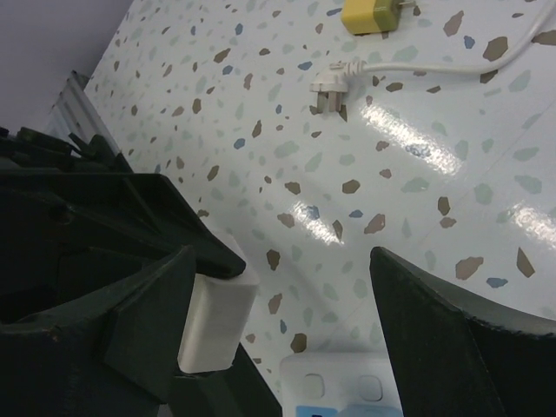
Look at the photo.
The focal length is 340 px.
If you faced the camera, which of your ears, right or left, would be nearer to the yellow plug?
left

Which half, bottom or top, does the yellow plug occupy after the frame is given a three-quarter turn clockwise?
top

